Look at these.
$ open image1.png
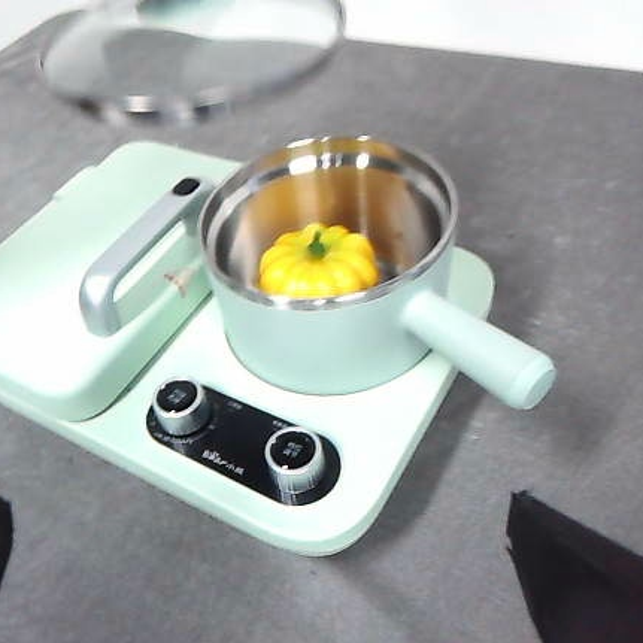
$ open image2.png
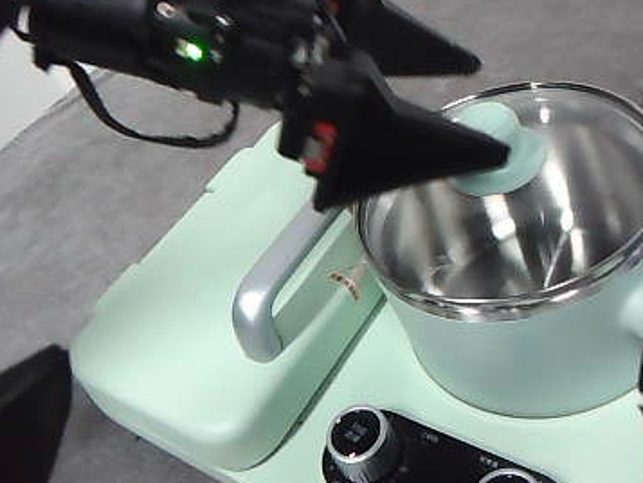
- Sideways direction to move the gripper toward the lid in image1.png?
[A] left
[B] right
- [A] left
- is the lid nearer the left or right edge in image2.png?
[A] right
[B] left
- [A] right
